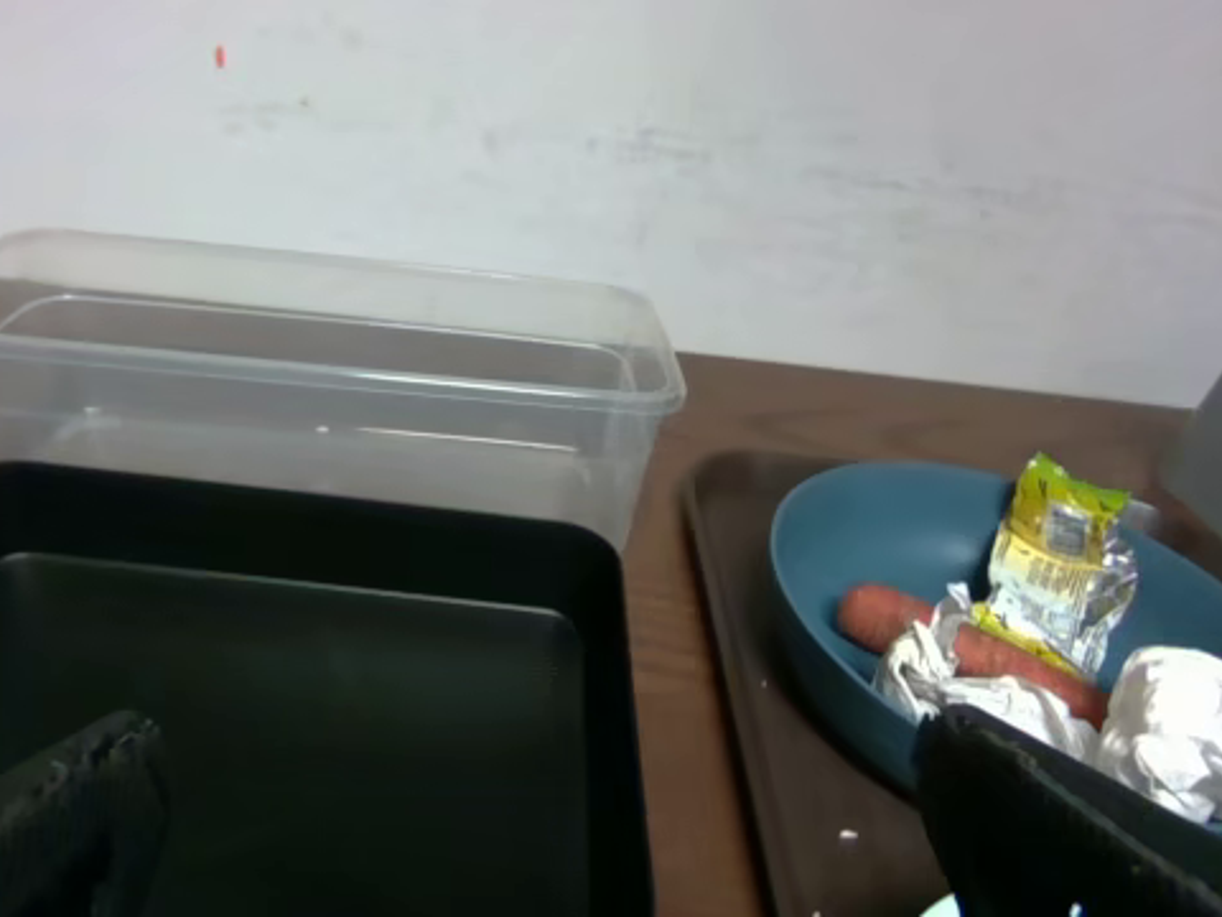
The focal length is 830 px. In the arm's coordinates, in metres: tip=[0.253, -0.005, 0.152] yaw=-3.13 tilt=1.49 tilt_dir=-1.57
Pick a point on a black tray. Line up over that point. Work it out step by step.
Black tray: at (365, 650)
Spot straight below the gripper: below the image
Gap right in the image ≈ -0.045 m
Gap up in the image ≈ 0.174 m
Image right, in the arm's axes = (cos(yaw), sin(yaw)) = (cos(-3.13), sin(-3.13)) = (-1.000, -0.012)
Image up, in the arm's axes = (-sin(yaw), cos(yaw)) = (0.012, -1.000)
Move = gap right * image right + gap up * image up = -0.045 * (-1.000, -0.012) + 0.174 * (0.012, -1.000) = (0.047, -0.173) m
New position = tip + move = (0.253, -0.005) + (0.047, -0.173) = (0.300, -0.178) m
Distance to move = sqrt(0.047^2 + (-0.173)^2) = 0.179 m
Already lined up (within 0.02 m)? 0.179 >= 0.02, so no
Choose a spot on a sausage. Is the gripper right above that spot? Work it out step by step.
Sausage: at (879, 610)
Spot straight below the gripper: below the image
Gap right in the image ≈ 0.160 m
Gap up in the image ≈ 0.196 m
Image right, in the arm's axes = (cos(yaw), sin(yaw)) = (cos(-3.13), sin(-3.13)) = (-1.000, -0.012)
Image up, in the arm's axes = (-sin(yaw), cos(yaw)) = (0.012, -1.000)
Move = gap right * image right + gap up * image up = 0.160 * (-1.000, -0.012) + 0.196 * (0.012, -1.000) = (-0.158, -0.198) m
New position = tip + move = (0.253, -0.005) + (-0.158, -0.198) = (0.095, -0.203) m
Distance to move = sqrt((-0.158)^2 + (-0.198)^2) = 0.253 m
Lined up (within 0.02 m)? 0.253 >= 0.02, so no
